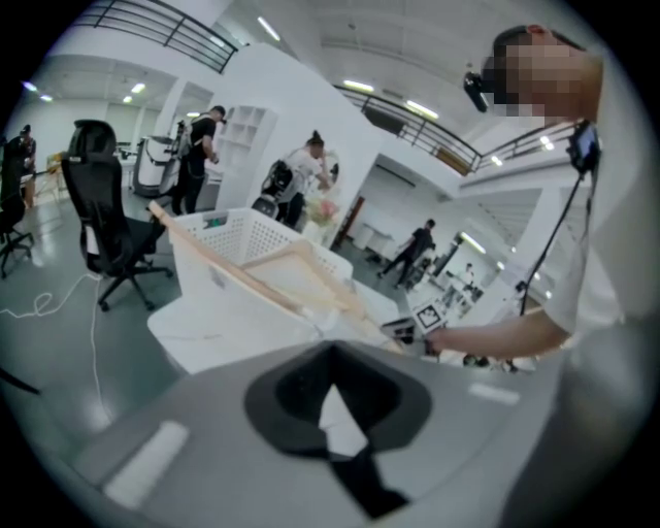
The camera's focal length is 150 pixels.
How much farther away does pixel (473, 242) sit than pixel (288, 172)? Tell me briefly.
by 2.54 metres
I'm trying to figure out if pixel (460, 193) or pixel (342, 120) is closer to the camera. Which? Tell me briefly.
pixel (342, 120)
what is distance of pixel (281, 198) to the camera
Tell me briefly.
Approximately 1.34 metres.
